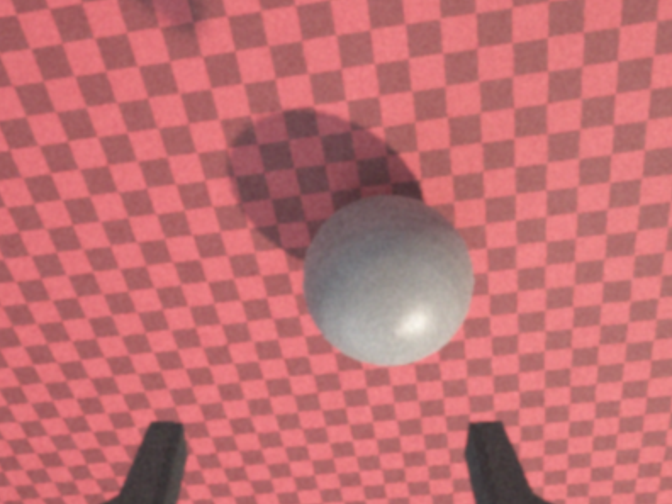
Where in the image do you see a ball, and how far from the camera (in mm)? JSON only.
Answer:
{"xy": [387, 280], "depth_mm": 206}

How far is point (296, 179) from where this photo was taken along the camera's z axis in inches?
9.69

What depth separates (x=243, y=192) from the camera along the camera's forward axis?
0.819 feet

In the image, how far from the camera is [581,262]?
262 millimetres

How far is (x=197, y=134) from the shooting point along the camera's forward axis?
0.780 feet

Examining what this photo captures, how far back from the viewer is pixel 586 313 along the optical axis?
0.275 m

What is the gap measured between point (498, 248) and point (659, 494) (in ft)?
0.551

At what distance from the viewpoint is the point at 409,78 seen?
22.6 cm

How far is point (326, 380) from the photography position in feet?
0.980

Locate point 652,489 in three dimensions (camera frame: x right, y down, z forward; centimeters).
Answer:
(15.0, 11.3, 33.2)

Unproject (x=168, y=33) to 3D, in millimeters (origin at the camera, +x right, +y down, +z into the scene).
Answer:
(-52, -68, 219)

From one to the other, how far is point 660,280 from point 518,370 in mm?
66

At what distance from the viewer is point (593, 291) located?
0.269 m
